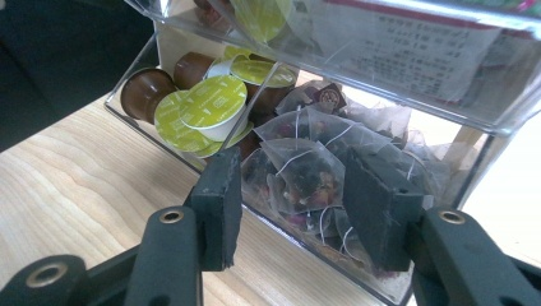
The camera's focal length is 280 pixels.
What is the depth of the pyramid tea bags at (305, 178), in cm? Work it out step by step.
Real span: about 4.8 cm
Opposite edges: (299, 137), (310, 210)
Span in the image = sqrt((310 - 299)^2 + (210 - 137)^2) = 74 px
Depth = focal length * real span / span in the image = 280 * 4.8 / 74 = 18.2 cm
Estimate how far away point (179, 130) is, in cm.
20.4
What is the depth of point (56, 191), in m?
0.275
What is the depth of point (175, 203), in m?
0.256
